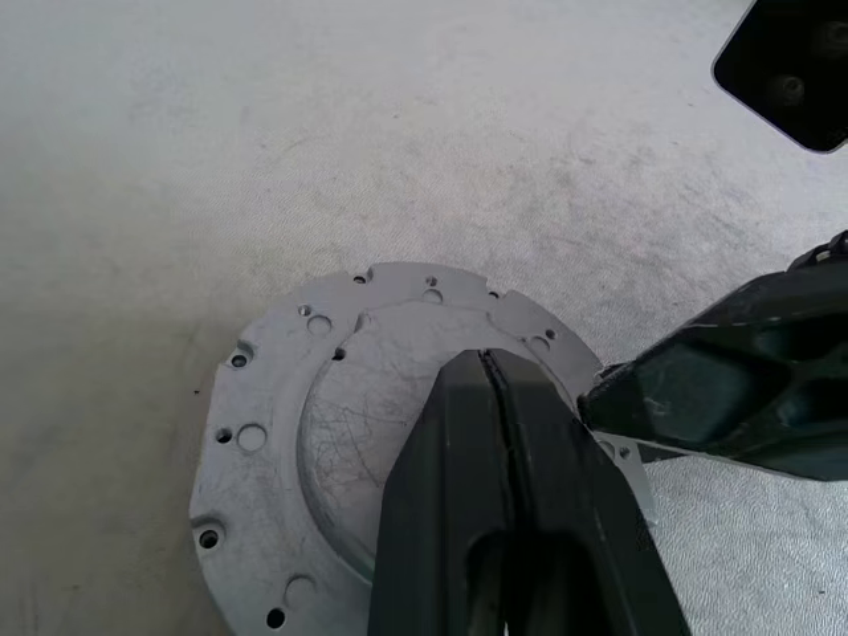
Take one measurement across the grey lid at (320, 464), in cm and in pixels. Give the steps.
Physical size ~ 8.2 cm
Edge pixels: (209, 586), (486, 283)
Size in pixels = sqrt((486 - 209)**2 + (586 - 283)**2) = 411 px
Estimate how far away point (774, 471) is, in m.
0.08
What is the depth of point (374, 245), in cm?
17.5
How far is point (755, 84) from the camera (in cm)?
12.8
